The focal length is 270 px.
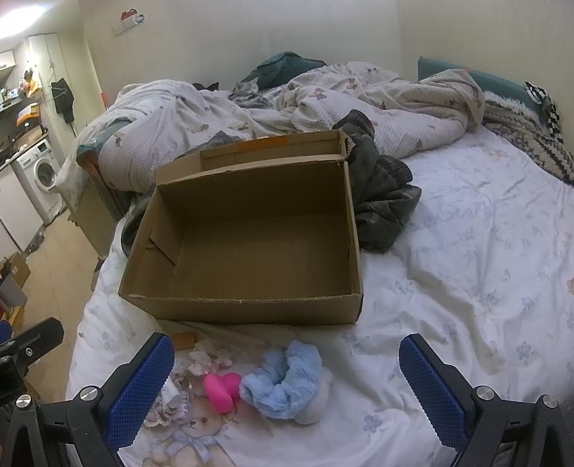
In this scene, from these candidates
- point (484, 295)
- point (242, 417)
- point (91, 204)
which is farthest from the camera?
point (91, 204)

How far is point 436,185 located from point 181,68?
5.518ft

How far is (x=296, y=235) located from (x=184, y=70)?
5.393ft

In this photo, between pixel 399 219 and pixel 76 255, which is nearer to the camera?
pixel 399 219

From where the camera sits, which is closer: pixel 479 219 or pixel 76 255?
pixel 479 219

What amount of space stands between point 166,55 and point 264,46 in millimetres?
644

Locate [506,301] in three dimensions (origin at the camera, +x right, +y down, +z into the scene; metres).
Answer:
(0.294, 0.082, 0.264)

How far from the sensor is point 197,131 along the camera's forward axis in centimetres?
67.4

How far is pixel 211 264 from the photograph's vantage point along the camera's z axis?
0.402 meters

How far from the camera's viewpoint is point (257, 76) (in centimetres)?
135.3

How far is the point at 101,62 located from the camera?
1268 mm

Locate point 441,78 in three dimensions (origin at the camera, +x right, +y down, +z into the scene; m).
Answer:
(0.534, -0.559, 0.723)

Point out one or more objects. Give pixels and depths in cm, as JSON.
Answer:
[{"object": "white teddy-print sheet", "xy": [488, 284], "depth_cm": 29.6}, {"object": "pink heart-shaped sponge", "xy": [222, 389], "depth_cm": 23.1}, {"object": "floral scrunchie", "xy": [207, 359], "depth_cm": 27.1}, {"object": "fluffy blue scrunchie", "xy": [284, 383], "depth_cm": 22.9}]

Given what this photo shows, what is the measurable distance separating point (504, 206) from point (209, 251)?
581mm

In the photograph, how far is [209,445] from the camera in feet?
0.679

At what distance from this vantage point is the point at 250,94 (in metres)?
1.175

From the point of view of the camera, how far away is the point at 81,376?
27.2 centimetres

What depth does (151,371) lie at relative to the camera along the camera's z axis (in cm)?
8.2
